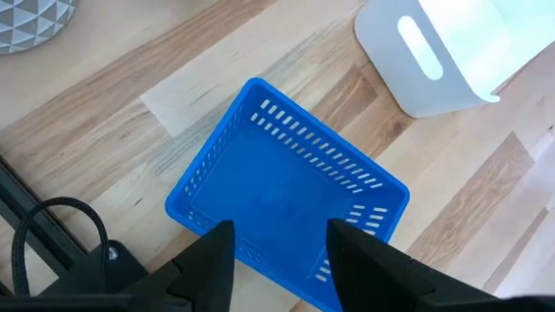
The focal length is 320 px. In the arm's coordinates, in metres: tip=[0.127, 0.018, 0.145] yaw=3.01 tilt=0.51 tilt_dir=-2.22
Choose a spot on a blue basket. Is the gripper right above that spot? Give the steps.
Blue basket: pixel (277, 177)
Spot straight below the gripper: (212, 219)
Offset right in the picture ~ 0.057 m
Offset up in the picture ~ 0.037 m
Picture right, in the arm's axes = (cos(yaw), sin(yaw)) = (cos(3.01), sin(3.01)) = (-0.991, 0.131)
Picture up, in the arm's axes = (-sin(yaw), cos(yaw)) = (-0.131, -0.991)
Move = offset right * picture right + offset up * picture up = 0.057 * (-0.991, 0.131) + 0.037 * (-0.131, -0.991) = (-0.061, -0.029) m
Goal = tip + move = (0.127, 0.018) + (-0.061, -0.029) = (0.066, -0.011) m
Length of the move = sqrt((-0.061)**2 + (-0.029)**2) = 0.068 m
Lined up (within 0.02 m)? 0.068 >= 0.02, so no
